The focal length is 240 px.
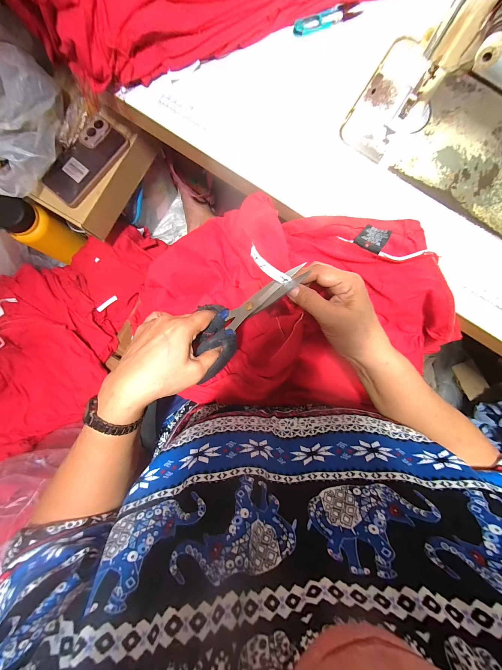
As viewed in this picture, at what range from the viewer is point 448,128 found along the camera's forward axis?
1.106 ft

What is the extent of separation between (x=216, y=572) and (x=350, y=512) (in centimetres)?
11.0

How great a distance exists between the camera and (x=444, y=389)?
2.885 feet

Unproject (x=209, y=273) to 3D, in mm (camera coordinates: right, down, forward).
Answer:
(-58, -87, 340)

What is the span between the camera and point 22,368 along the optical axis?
0.597 metres

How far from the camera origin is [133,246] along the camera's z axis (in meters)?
0.573

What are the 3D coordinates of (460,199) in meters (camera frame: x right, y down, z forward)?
(0.290, -0.188, 0.336)

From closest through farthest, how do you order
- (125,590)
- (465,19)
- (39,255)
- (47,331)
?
(125,590) → (465,19) → (47,331) → (39,255)

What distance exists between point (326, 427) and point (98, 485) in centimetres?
24.0

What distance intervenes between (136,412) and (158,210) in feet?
2.044

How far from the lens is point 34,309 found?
22.55 inches

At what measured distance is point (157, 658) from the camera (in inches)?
4.97

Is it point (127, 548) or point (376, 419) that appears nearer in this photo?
point (127, 548)

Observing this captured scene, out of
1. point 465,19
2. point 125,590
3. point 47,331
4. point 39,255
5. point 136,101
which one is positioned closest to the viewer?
point 125,590

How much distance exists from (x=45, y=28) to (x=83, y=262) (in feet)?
1.211

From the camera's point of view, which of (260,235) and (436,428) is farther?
(260,235)

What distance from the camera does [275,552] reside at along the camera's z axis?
0.569 ft

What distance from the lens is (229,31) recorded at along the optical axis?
1.064ft

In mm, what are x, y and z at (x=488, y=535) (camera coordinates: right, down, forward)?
(167, 141, 170)

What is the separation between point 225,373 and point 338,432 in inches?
6.00

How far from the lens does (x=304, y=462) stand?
9.08 inches

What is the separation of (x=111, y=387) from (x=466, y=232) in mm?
494

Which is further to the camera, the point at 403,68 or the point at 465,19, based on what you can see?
the point at 403,68
